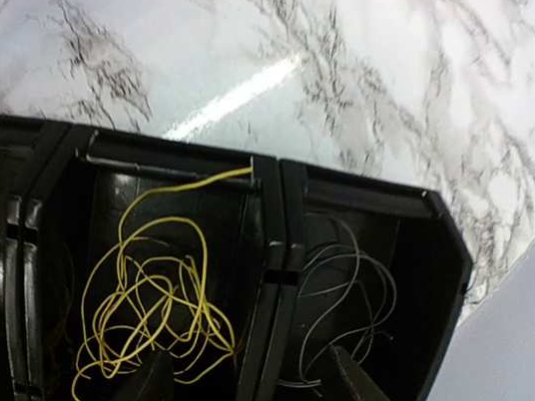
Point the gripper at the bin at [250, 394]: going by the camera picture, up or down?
Down, in the image.

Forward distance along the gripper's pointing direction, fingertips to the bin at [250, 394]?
About 3.2 cm, forward only.

